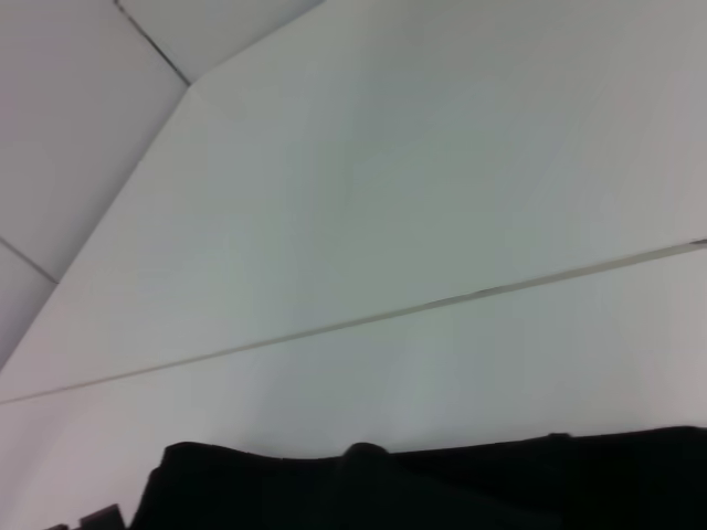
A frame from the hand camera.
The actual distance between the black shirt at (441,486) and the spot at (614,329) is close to 0.105 metres.
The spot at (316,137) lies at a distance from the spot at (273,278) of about 0.186 metres.
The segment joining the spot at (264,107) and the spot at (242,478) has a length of 0.523 metres.
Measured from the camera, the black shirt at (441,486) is 0.285 metres away.
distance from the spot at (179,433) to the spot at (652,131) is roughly 0.350 metres
